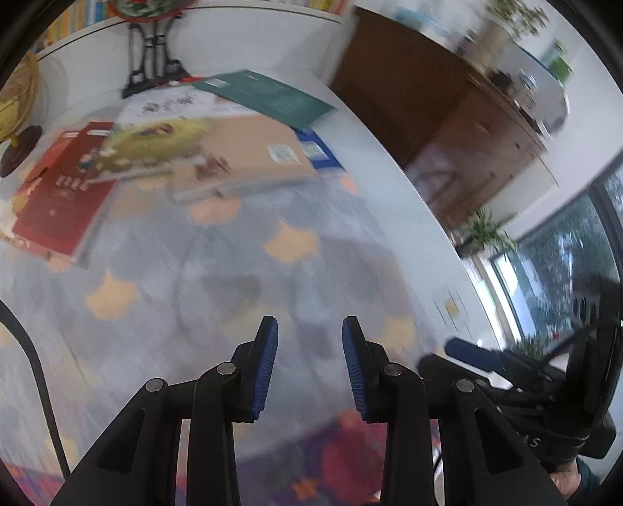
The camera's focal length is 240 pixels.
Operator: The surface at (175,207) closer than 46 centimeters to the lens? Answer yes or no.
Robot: Yes.
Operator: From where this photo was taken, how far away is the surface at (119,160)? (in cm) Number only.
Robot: 22.4
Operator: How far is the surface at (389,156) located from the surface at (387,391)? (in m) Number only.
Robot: 0.436
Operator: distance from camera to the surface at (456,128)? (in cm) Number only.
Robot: 40.7
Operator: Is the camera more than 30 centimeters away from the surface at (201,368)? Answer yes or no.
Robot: No.
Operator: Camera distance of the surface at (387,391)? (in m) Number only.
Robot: 0.070
